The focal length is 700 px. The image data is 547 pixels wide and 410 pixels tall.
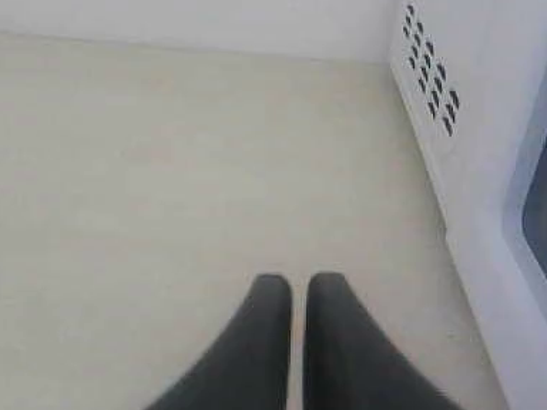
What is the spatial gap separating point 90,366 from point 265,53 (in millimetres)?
377

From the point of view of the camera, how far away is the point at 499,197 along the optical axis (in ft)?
1.261

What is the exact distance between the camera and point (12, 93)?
563mm

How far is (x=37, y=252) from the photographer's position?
0.413 m

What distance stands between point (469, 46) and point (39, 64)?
374 millimetres

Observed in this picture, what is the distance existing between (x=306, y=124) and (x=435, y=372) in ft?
0.841

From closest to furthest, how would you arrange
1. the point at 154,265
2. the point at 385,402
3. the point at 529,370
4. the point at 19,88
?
the point at 385,402, the point at 529,370, the point at 154,265, the point at 19,88

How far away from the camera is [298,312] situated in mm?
106

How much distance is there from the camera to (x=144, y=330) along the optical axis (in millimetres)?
368

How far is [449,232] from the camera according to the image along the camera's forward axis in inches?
17.07

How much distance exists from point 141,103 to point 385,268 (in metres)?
0.256

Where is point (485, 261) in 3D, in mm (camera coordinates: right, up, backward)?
(117, -31, -385)

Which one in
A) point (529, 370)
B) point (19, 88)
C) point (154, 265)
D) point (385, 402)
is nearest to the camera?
point (385, 402)

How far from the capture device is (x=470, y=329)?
387mm

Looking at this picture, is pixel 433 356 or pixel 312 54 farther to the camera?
pixel 312 54

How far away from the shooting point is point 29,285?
15.39 inches

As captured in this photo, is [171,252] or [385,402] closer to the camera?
[385,402]

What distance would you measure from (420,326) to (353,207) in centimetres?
11.1

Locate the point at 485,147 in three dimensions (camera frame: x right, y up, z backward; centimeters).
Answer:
(11.6, 3.2, -37.8)

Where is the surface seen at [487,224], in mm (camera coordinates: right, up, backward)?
(122, -11, -395)

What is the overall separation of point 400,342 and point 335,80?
12.50 inches

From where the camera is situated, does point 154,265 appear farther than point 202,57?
No

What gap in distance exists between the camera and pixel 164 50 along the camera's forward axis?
2.134 feet
